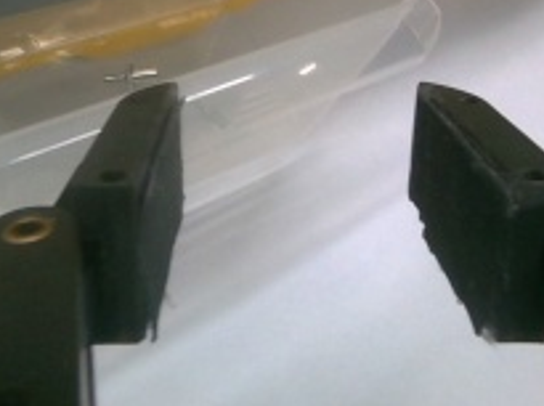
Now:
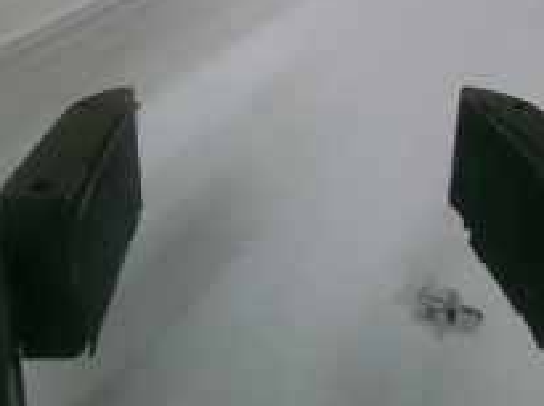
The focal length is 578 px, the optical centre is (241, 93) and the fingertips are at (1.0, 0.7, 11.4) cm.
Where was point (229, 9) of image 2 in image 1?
[321, 216]
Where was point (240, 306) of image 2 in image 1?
out of view
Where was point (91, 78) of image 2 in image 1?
[209, 267]
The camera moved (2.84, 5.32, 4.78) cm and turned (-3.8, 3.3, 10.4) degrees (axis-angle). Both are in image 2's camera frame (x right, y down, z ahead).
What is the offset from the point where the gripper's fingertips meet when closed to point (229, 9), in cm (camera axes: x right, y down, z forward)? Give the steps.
Match in image 1: (321, 216)
Lens distortion: small
Corrected for the turn = (321, 216) rotated by (3.8, -3.3, -10.4) degrees = (304, 163)
Shift in y = 163 - 9 = 154 px
Pixels from centre = 163 - 93 = 70 px
Depth = (focal length * move down - pixels from centre * move ahead) / shift = (578 * 5.32 - 70 * 4.78) / 154 = (3074.96 - 334.6) / 154 = 2740.36 / 154 = 17.8 cm
Right of the camera = (x - centre x) * depth / focal length = (229 - 241) * 17.8 / 578 = -0.4 cm
Down from the camera = (y - centre y) * depth / focal length = (9 - 93) * 17.8 / 578 = -2.6 cm
From the fingertips = (right, down, depth) - fingertips = (-0.4, -2.6, 17.8) - (1.0, 0.7, 11.4) = (-1.4, -3.3, 6.4) cm
Would the fingertips close on that exact spot? no
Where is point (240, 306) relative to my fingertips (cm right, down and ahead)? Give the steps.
Match in image 1: out of view, so can't triangulate
Depth by eye ≈ 13.3 cm
Right of the camera = (x - centre x) * depth / focal length = (240 - 241) * 13.3 / 578 = 0.0 cm
Down from the camera = (y - centre y) * depth / focal length = (306 - 93) * 13.3 / 578 = 4.9 cm
From the fingertips = (right, down, depth) - fingertips = (0.0, 4.9, 13.3) - (1.0, 0.7, 11.4) = (-1.0, 4.2, 1.9) cm
Would the fingertips close on that exact spot? no
